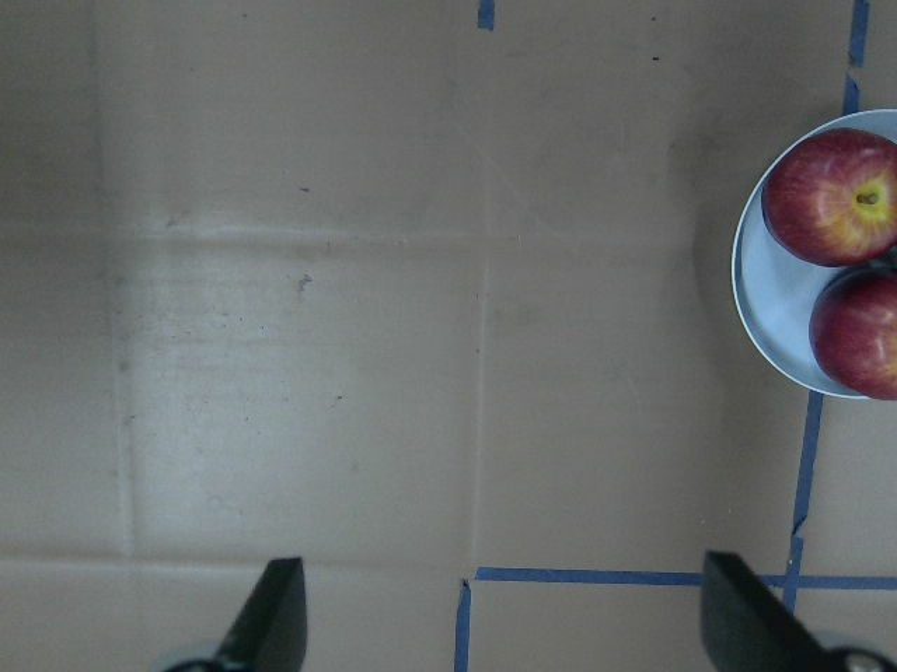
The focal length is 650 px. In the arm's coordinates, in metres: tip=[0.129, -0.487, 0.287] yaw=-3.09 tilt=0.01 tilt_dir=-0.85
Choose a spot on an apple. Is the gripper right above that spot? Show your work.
Apple: pixel (830, 192)
Where the gripper would land: (473, 377)
Offset right in the image ≈ 0.197 m
Offset up in the image ≈ 0.111 m
Image right, in the arm's axes = (cos(yaw), sin(yaw)) = (cos(-3.09), sin(-3.09)) = (-0.999, -0.052)
Image up, in the arm's axes = (-sin(yaw), cos(yaw)) = (0.052, -0.999)
Move = offset right × image right + offset up × image up = 0.197 × (-0.999, -0.052) + 0.111 × (0.052, -0.999) = (-0.191, -0.121) m
New position = tip + move = (0.129, -0.487) + (-0.191, -0.121) = (-0.062, -0.608) m
Length of the move = √((-0.191)² + (-0.121)²) = 0.226 m
Lined up (within 0.02 m)? 0.226 ≥ 0.02, so no
